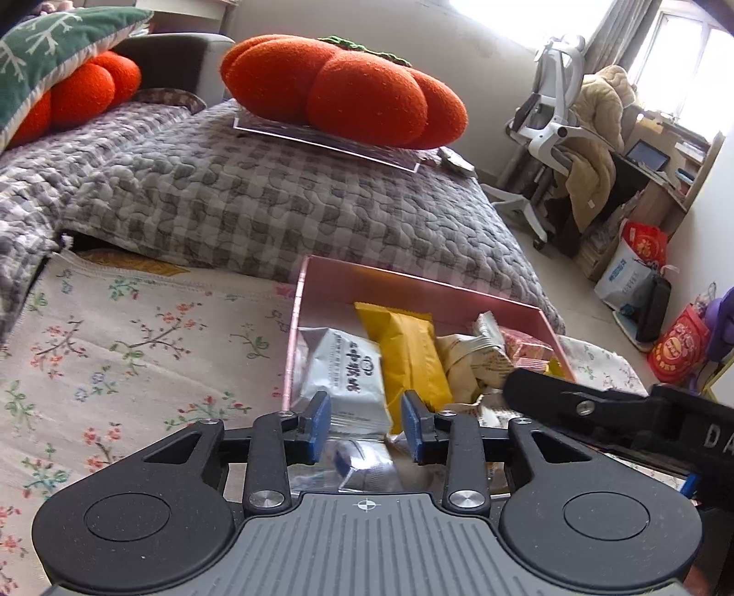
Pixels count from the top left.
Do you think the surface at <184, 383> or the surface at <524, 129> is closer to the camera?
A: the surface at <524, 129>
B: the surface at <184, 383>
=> B: the surface at <184, 383>
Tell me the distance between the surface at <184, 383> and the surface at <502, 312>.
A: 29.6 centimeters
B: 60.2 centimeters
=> A: 29.6 centimeters
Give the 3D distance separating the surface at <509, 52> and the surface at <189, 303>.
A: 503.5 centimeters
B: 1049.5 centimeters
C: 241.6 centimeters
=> C: 241.6 centimeters
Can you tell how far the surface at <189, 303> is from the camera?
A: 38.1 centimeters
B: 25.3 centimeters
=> B: 25.3 centimeters
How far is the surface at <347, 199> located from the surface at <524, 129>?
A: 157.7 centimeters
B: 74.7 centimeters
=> A: 157.7 centimeters
